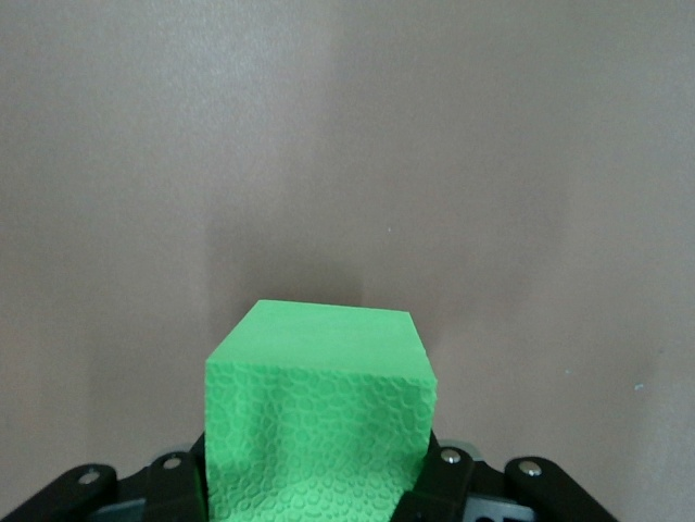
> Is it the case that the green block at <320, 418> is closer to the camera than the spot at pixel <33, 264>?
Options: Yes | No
Yes
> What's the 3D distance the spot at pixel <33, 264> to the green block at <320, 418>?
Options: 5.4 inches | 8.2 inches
5.4 inches
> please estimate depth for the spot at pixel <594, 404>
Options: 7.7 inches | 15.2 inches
7.7 inches
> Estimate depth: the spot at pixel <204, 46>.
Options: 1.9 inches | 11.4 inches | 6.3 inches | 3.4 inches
6.3 inches
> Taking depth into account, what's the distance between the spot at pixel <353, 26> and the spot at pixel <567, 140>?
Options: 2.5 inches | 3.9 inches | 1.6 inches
3.9 inches
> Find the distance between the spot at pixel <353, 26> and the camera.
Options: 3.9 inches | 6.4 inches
6.4 inches
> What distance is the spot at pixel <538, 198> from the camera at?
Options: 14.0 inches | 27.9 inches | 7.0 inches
7.0 inches
